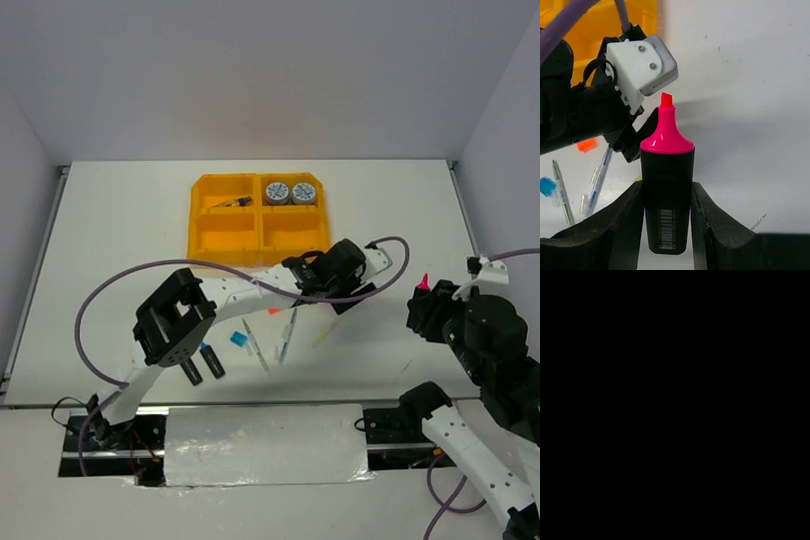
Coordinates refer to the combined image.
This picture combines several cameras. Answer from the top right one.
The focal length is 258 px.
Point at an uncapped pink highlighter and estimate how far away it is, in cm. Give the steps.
Pixel: (666, 164)
Opposite edges: (642, 173), (692, 173)
Apparent span = 692 - 642 = 50 px
Actual span ≈ 2.6 cm
Depth = focal length · actual span / apparent span = 258 · 2.6 / 50 = 13.4 cm
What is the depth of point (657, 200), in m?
0.14
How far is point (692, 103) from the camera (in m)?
0.44
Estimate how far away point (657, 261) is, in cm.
39.9
